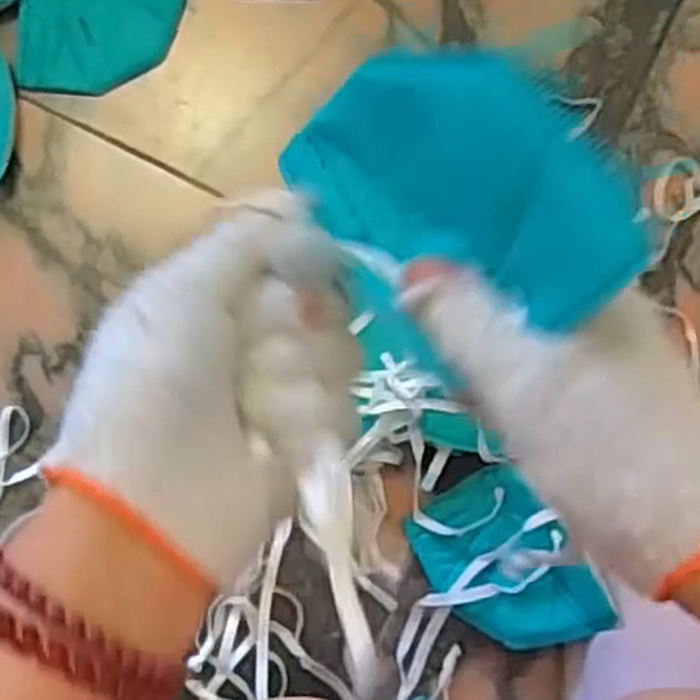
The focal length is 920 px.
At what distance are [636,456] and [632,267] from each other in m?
0.055

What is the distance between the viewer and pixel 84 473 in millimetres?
258

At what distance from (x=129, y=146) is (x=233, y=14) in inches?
4.85

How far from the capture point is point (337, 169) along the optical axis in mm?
324

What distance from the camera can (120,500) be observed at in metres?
0.257

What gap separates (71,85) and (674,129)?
435mm

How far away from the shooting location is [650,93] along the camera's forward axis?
2.178ft

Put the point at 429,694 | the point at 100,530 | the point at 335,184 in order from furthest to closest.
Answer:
the point at 429,694, the point at 335,184, the point at 100,530

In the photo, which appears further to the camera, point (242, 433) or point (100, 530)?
point (242, 433)

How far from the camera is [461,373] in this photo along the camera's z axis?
0.298 m

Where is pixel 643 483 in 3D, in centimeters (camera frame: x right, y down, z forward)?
(8.3, 3.8, 27.1)

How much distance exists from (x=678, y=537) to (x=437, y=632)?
37.8 cm

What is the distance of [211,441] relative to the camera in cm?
27.1

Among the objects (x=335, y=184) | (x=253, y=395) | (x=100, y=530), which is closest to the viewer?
(x=100, y=530)

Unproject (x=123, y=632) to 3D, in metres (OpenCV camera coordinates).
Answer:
(-0.063, 0.078, 0.256)

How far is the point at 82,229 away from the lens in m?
0.654

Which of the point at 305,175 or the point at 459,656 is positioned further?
the point at 459,656

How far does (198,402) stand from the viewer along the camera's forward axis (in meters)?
0.269

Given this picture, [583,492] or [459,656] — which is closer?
[583,492]

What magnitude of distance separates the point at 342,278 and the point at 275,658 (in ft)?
1.235

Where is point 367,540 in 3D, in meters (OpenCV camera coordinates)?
(0.011, 0.127, 0.629)

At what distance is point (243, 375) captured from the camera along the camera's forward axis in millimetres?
287
